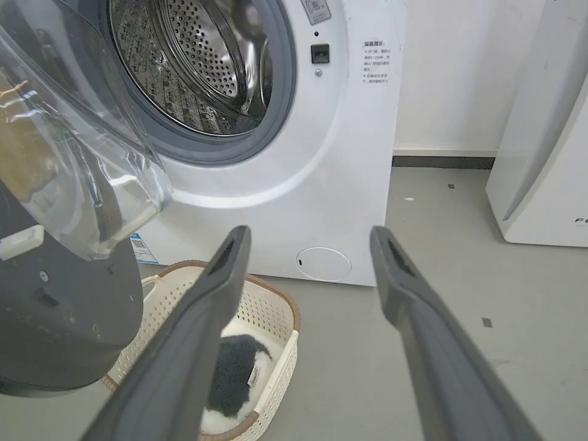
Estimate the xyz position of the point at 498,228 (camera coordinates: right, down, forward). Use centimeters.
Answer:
(52.5, 1.9, 74.9)

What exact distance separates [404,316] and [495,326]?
639mm

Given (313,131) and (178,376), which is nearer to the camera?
(178,376)

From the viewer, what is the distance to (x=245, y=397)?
1.393 feet

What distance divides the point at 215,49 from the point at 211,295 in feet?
2.723

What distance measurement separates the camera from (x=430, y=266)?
69.6 cm

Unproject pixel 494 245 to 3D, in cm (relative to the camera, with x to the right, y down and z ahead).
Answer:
(48.9, 6.0, 71.4)

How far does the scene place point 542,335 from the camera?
542mm

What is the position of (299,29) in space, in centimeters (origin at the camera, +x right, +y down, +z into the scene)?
(0.7, -22.8, 35.3)

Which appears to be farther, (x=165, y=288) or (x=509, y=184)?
(x=509, y=184)

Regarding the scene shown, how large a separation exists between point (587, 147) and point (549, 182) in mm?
87

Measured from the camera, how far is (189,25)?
28.64 inches

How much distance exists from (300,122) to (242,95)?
46.5cm

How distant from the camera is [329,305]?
2.144ft

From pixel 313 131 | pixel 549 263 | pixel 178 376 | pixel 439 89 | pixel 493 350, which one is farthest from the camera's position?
pixel 439 89

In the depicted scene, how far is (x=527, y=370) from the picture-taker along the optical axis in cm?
50.6

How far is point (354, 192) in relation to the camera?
475mm

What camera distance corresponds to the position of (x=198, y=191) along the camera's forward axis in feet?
1.873

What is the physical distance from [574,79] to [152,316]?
0.830 meters

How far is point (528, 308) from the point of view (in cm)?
58.6

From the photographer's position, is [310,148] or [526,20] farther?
[526,20]

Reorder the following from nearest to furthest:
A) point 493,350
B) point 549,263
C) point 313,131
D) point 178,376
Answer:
point 178,376 < point 313,131 < point 493,350 < point 549,263

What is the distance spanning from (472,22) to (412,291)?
0.874m
